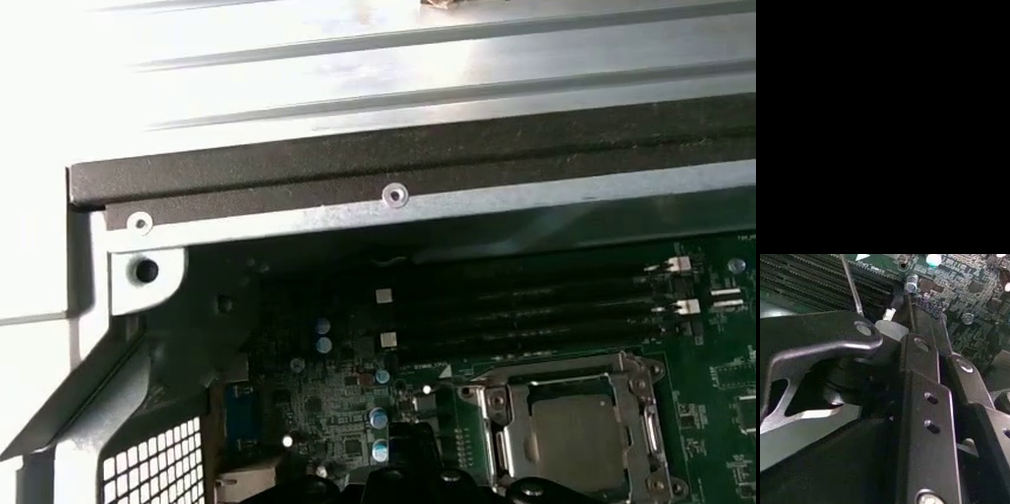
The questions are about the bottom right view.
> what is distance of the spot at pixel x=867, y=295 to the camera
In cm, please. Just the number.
22.5
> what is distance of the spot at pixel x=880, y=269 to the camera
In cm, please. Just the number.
21.6
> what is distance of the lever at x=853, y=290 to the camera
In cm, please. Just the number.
21.5
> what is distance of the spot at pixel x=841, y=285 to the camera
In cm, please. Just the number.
22.2
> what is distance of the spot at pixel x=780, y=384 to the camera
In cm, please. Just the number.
9.7
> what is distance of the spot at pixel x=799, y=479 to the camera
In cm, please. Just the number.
6.8
